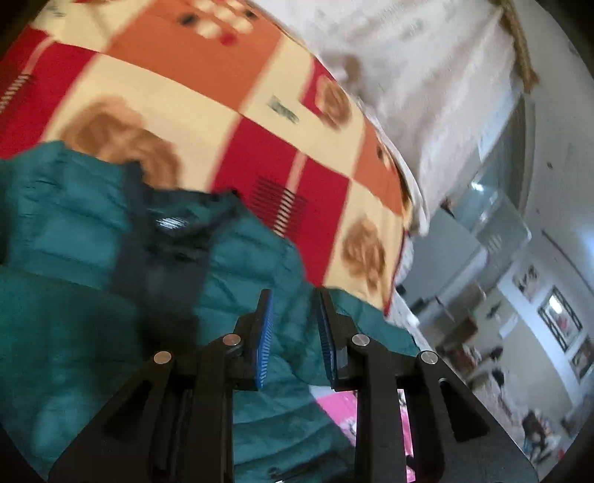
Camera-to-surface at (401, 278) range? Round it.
About 76 centimeters.
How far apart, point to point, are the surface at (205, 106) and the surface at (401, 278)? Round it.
It comes to 79 centimeters.
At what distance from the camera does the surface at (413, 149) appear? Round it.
I'd estimate 70 centimeters.
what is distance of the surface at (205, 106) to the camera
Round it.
26 centimeters.
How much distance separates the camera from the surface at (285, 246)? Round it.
That's 36 centimeters.
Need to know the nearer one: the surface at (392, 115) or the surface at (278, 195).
The surface at (278, 195) is nearer.
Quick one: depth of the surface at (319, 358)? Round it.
That's 31 centimeters.
